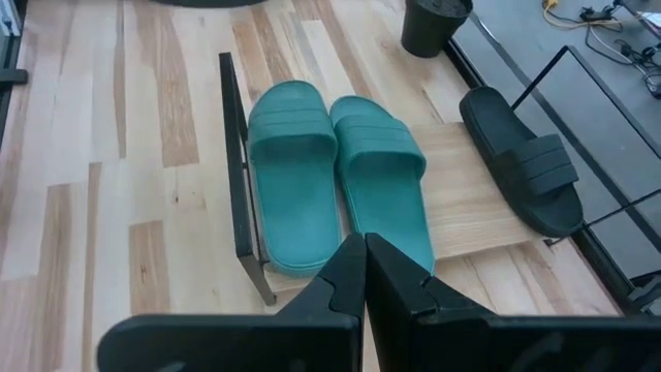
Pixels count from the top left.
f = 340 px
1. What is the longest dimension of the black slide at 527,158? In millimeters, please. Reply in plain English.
Somewhere around 235 millimeters.
